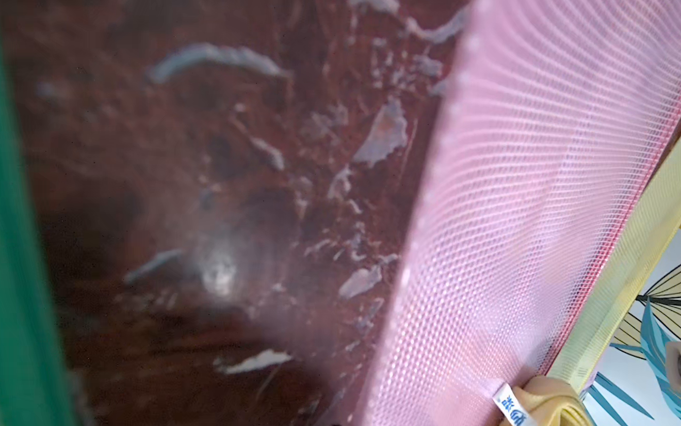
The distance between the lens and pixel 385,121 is 6.7 centimeters.
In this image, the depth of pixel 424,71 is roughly 6.9 centimeters.
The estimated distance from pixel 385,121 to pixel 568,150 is 8.5 centimeters.
